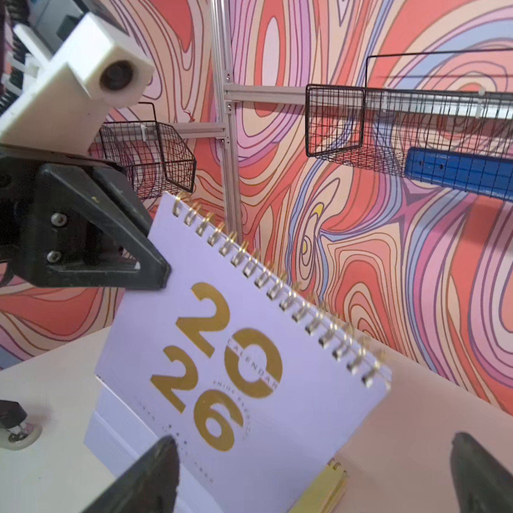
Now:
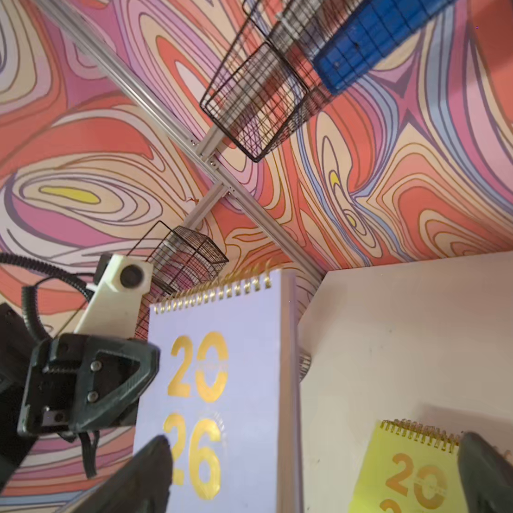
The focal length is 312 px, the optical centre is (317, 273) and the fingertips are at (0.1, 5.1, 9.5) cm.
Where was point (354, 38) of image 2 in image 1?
[447, 163]
